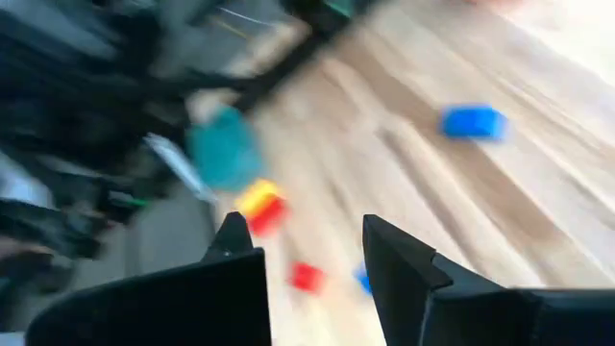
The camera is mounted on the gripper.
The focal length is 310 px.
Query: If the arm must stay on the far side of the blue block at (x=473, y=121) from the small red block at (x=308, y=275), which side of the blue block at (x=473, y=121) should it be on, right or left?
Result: Right
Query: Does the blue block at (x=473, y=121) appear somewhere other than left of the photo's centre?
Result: Yes
